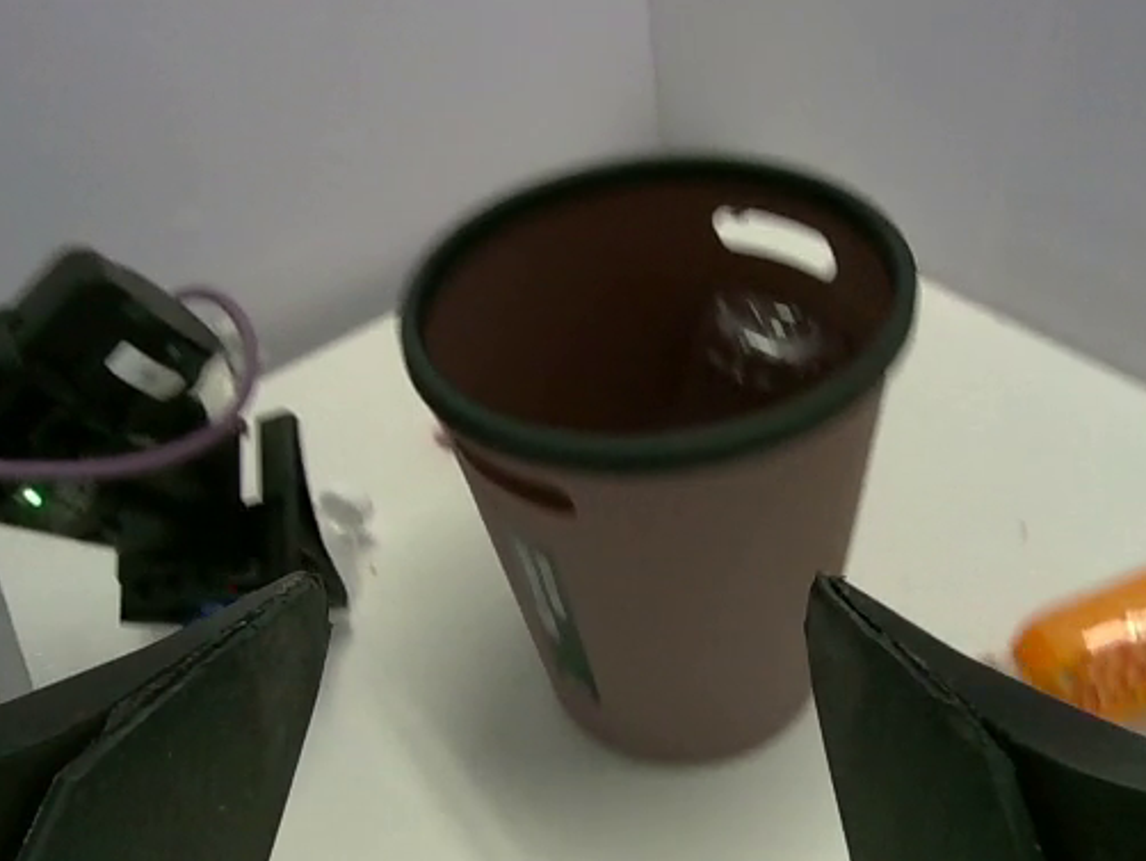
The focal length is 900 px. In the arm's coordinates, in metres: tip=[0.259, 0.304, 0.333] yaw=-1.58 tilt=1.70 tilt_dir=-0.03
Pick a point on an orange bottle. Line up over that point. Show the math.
Orange bottle: at (1122, 649)
Spot straight below the gripper: below the image
Offset right in the image ≈ 0.222 m
Offset up in the image ≈ 0.153 m
Image right, in the arm's axes = (cos(yaw), sin(yaw)) = (cos(-1.58), sin(-1.58)) = (-0.009, -1.000)
Image up, in the arm's axes = (-sin(yaw), cos(yaw)) = (1.000, -0.009)
Move = offset right · image right + offset up · image up = 0.222 · (-0.009, -1.000) + 0.153 · (1.000, -0.009) = (0.151, -0.223) m
Target = tip + move = (0.259, 0.304) + (0.151, -0.223) = (0.410, 0.081) m
Distance to move = √(0.151² + (-0.223)²) = 0.269 m
Lined up before the move (within 0.02 m)? 0.269 ≥ 0.02, so no
